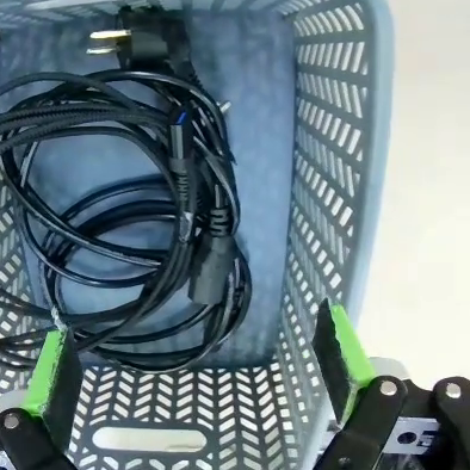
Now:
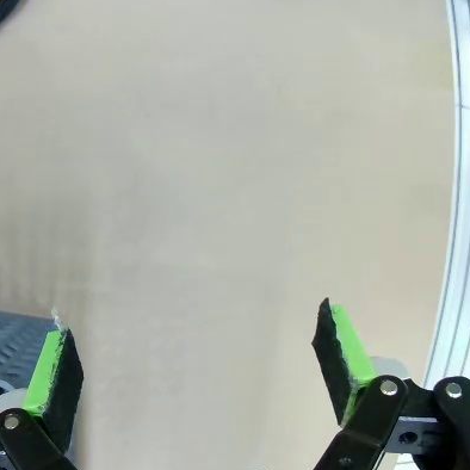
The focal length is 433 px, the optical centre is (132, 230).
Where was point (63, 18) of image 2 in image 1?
out of view
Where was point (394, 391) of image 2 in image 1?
on the gripper
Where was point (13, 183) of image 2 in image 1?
out of view
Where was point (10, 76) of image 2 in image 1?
out of view
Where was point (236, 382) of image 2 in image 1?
[461, 80]
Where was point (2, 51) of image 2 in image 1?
out of view
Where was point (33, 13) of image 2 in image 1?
out of view
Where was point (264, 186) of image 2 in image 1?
out of view
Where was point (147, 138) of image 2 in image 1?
out of view
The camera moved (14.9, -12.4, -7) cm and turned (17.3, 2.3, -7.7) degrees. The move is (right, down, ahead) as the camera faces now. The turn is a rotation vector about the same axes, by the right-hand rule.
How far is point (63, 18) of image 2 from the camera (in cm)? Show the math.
Same point in image 1: out of view, so can't triangulate
Depth by eye ≈ 30.9 cm
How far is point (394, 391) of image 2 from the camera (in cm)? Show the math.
Same point in image 1: it moves with the camera, so can't triangulate
Depth by eye ≈ 8.5 cm
